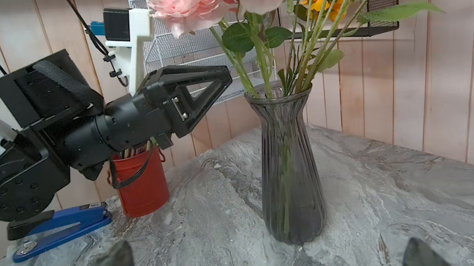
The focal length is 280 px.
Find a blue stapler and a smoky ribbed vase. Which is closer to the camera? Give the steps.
Blue stapler: at (87, 217), depth ≈ 51.3 cm
Smoky ribbed vase: at (293, 200), depth ≈ 39.3 cm
Comparison: 39.3 < 51.3
Closer: smoky ribbed vase
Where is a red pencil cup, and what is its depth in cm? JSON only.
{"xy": [145, 195], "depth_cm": 53.4}
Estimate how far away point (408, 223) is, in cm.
41.6
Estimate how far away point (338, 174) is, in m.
0.565
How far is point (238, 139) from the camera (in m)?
0.806
